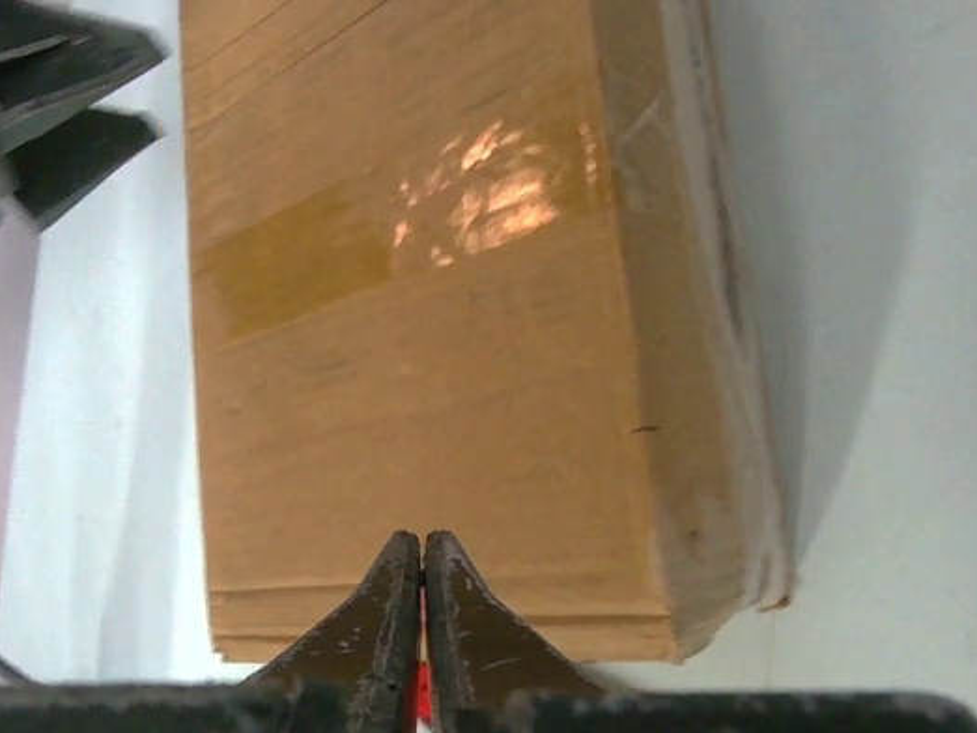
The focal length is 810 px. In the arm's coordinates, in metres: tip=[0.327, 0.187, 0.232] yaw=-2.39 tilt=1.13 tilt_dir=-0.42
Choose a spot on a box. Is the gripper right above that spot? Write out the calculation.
Box: pixel (473, 335)
Where the gripper would land: (636, 540)
Error right in the picture ≈ -0.052 m
Error up in the picture ≈ 0.065 m
Picture right, in the arm's axes = (cos(yaw), sin(yaw)) = (cos(-2.39), sin(-2.39)) = (-0.731, -0.683)
Picture up, in the arm's axes = (-sin(yaw), cos(yaw)) = (0.683, -0.731)
Move = error right · picture right + error up · picture up = -0.052 · (-0.731, -0.683) + 0.065 · (0.683, -0.731) = (0.082, -0.012) m
Goal = tip + move = (0.327, 0.187) + (0.082, -0.012) = (0.409, 0.175) m
Distance to move = √(0.082² + (-0.012)²) = 0.083 m
Lined up (within 0.02 m)? 0.083 ≥ 0.02, so no
